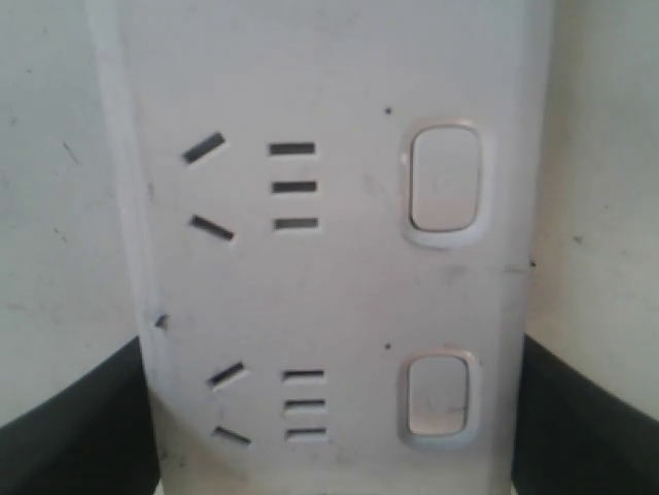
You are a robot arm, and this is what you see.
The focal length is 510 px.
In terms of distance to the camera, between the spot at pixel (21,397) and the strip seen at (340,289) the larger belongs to the spot at pixel (21,397).
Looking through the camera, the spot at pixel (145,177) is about 7.3 centimeters away.
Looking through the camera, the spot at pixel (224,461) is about 6.6 centimeters away.
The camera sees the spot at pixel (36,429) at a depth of 7.0 centimeters.
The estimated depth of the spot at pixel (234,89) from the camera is 6.9 centimeters.
